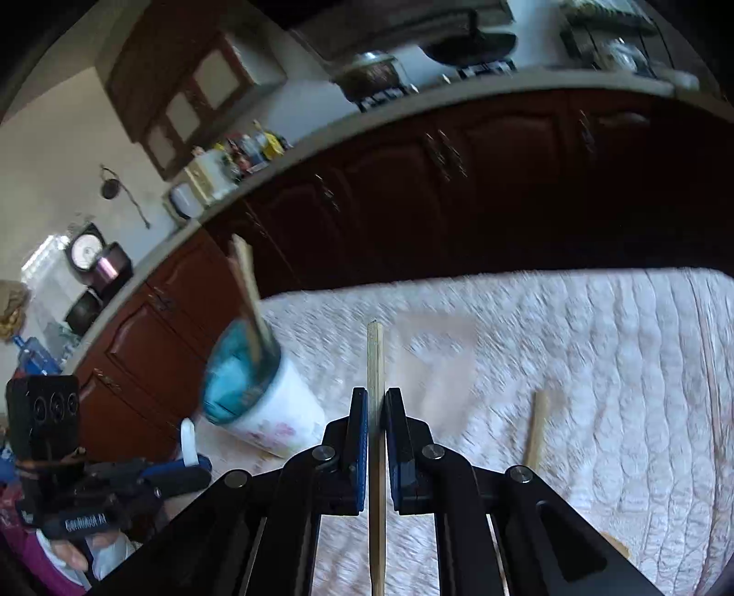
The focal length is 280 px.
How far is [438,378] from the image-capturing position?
12.03 inches

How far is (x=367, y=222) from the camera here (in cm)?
94.6

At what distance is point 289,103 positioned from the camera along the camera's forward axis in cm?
111.6

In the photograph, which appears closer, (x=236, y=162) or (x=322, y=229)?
(x=322, y=229)

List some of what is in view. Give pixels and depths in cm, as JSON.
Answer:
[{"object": "single bamboo chopstick", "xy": [375, 357], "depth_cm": 12.6}]

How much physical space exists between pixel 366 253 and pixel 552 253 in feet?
2.222

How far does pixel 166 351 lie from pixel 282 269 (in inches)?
26.93

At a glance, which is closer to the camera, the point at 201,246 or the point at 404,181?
the point at 404,181

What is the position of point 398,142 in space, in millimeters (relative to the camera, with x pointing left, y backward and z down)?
(-85, -694, -531)

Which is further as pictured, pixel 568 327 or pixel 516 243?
pixel 516 243

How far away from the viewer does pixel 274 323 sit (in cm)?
47.7

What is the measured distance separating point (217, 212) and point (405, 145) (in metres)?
0.914

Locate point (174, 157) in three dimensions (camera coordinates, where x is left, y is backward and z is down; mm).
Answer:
(1224, -1220, -1061)

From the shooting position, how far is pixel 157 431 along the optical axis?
0.976 meters

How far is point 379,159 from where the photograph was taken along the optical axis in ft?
2.475

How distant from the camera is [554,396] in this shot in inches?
8.98

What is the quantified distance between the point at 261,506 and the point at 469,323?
0.284 meters

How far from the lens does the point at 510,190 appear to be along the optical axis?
681 mm
